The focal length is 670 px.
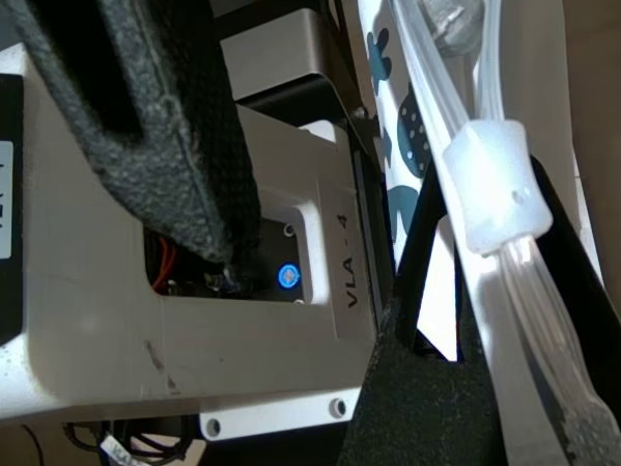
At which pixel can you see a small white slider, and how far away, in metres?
(490, 186), 0.059 metres

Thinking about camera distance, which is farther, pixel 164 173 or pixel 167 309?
pixel 167 309

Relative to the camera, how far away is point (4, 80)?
9.94 inches

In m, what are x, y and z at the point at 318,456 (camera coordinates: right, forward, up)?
(0.008, 0.438, -0.139)

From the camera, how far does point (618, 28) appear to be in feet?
0.856

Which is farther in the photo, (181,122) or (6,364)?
(6,364)

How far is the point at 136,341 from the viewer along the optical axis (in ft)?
0.899

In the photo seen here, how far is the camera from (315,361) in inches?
14.97

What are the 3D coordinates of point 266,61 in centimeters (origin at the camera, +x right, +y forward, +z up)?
(-3.0, 49.2, 12.6)

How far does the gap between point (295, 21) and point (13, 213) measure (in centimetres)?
29.5

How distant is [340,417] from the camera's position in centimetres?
43.2

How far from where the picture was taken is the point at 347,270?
1.417 ft

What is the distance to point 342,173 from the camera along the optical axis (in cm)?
45.8

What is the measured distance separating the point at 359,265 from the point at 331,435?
0.109 m

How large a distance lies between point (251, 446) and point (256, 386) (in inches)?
6.17

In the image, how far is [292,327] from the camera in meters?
0.367

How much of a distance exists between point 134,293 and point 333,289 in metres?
0.157

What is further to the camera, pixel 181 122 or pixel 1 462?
pixel 1 462
